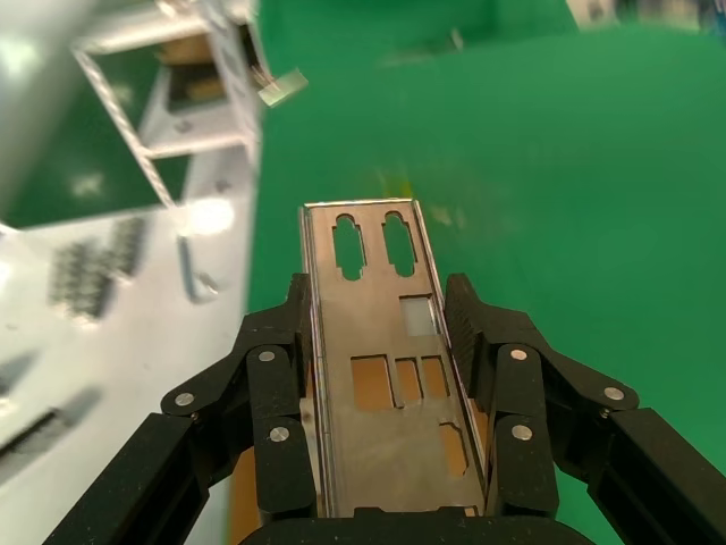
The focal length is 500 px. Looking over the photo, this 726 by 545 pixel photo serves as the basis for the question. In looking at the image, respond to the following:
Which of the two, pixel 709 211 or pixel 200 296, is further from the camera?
pixel 200 296

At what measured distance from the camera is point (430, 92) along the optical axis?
25.36 inches

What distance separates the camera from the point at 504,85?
63.6 centimetres

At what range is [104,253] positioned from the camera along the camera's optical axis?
670mm

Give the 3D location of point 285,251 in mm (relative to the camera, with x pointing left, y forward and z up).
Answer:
(79, 497, 21)

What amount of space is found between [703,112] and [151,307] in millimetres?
690

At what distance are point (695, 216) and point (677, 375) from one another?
7.06 inches

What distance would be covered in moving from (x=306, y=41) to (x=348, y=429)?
1220 millimetres

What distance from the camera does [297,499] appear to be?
0.082 m

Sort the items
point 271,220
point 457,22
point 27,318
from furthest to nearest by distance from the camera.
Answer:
1. point 457,22
2. point 27,318
3. point 271,220

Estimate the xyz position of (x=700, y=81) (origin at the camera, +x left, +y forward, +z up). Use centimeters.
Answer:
(-40.4, 60.4, 22.9)

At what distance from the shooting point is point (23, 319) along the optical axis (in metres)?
0.624

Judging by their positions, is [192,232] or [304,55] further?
[304,55]

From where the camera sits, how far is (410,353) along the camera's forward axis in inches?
5.94

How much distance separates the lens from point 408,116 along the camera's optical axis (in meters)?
0.616

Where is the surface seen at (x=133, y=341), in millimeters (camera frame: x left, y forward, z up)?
(278, 584, -83)

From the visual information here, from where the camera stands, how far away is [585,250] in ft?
1.510

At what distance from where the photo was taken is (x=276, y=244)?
0.504 metres

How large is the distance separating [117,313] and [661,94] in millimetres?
716

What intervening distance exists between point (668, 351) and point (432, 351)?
0.325 meters

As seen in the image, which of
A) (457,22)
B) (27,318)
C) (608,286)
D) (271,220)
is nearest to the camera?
(608,286)

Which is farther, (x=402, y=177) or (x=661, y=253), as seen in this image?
(x=402, y=177)

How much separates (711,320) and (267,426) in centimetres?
43.0
